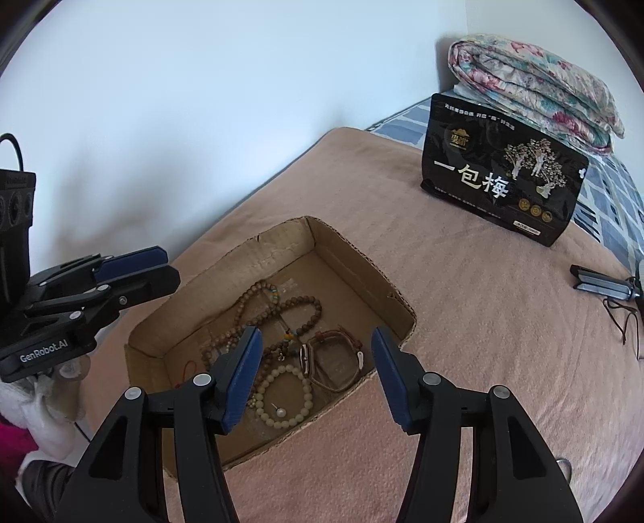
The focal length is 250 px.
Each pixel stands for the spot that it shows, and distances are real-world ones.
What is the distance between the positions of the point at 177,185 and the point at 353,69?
1.451 ft

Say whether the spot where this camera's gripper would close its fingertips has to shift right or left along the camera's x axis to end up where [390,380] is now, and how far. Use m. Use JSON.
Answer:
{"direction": "right", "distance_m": 0.027}

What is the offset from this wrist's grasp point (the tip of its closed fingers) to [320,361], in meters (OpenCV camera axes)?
(0.002, 0.052, 0.096)

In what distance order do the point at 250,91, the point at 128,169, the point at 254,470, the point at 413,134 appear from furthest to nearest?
the point at 413,134
the point at 250,91
the point at 128,169
the point at 254,470

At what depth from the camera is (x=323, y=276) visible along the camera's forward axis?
0.914 feet

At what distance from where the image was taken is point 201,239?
1.192 ft

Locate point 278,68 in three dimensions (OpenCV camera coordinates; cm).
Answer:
(-6.4, -33.6, 31.6)

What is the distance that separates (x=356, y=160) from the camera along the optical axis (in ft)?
1.372

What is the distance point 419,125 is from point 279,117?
1.214 feet

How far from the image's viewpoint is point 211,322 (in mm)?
271

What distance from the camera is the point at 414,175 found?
367mm

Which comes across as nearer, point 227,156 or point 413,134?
point 227,156

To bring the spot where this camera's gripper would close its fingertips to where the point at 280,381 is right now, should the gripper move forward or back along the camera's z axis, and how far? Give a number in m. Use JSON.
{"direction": "forward", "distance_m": 0.091}

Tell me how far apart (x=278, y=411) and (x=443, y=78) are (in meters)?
1.162

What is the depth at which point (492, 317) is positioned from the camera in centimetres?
21.7

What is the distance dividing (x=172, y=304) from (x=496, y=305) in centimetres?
35.6

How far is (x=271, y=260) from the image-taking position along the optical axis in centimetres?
28.1

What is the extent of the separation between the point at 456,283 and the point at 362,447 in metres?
0.199

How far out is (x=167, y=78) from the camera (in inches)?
8.34

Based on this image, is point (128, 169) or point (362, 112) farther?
point (362, 112)

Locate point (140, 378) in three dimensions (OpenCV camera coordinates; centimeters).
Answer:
(-18.7, 11.7, 19.5)

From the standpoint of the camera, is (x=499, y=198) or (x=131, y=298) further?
(x=499, y=198)

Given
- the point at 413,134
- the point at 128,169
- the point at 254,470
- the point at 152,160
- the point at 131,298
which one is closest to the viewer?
the point at 131,298

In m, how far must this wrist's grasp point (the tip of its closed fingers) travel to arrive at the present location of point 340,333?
0.107

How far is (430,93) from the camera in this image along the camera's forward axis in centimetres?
67.8

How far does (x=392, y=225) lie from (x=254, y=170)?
256 millimetres

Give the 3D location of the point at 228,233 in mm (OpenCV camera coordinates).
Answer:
(-136, -53, 360)
